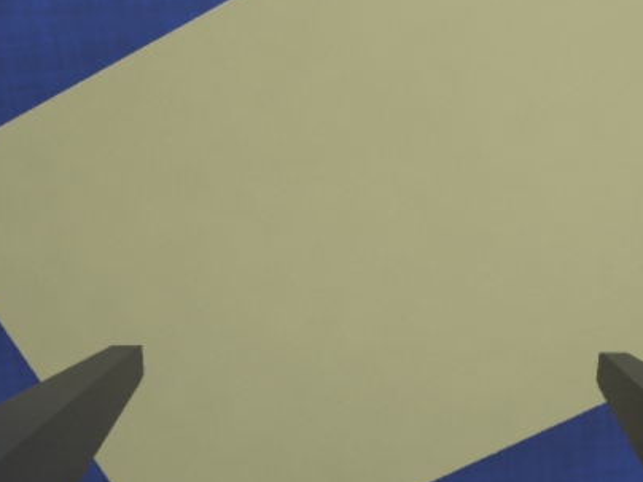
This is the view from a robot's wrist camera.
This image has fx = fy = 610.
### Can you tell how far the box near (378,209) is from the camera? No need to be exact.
Approx. 20 centimeters

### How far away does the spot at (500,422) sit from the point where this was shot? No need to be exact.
Approx. 22 centimeters

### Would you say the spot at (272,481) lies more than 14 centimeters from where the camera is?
Yes

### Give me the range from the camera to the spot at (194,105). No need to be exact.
Approx. 20 centimeters

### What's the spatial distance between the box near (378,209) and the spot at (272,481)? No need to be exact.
Approx. 11 centimeters

